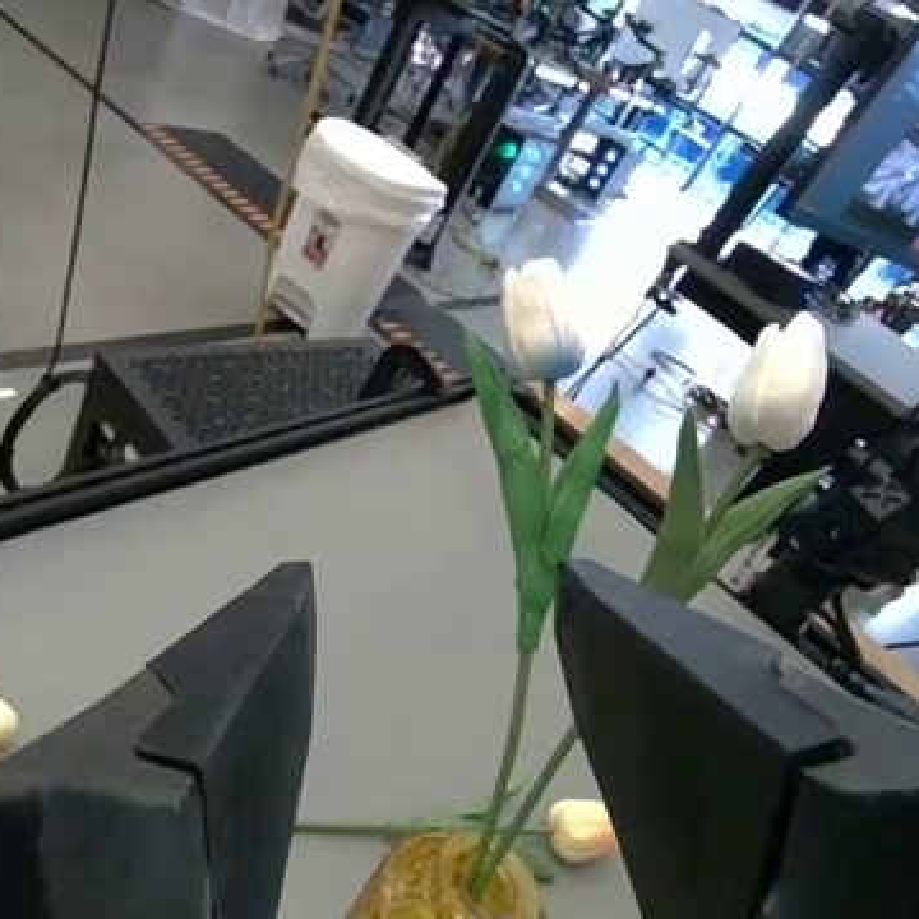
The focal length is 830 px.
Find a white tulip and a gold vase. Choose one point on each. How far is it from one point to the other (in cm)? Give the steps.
White tulip: at (777, 396), depth ≈ 28.1 cm
Gold vase: at (419, 879), depth ≈ 32.8 cm
Gap across the image ≈ 22.2 cm
Depth gap = 32.8 − 28.1 = 4.7 cm
Total distance = √(gap across the image² + depth gap²) = √(22.2² + 4.7²) = 22.7 cm
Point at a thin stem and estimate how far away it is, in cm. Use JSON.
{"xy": [493, 864], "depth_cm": 32.6}
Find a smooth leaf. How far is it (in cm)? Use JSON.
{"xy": [682, 534], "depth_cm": 28.6}
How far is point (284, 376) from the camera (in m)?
1.313
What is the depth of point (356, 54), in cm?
486.3
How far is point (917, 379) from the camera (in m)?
1.297
